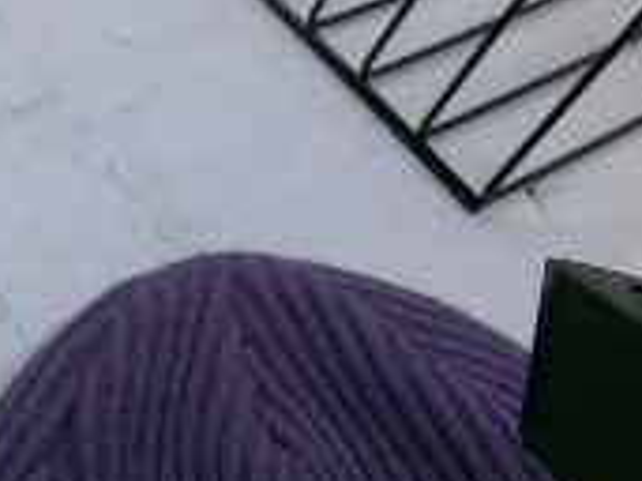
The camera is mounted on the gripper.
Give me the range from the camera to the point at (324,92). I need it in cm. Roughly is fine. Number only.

30

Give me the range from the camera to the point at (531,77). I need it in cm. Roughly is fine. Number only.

33

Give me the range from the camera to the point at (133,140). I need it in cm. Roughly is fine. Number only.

28

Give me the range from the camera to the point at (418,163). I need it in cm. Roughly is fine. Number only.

29

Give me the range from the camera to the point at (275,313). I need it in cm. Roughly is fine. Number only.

22

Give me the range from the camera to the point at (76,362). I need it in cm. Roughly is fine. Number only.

20

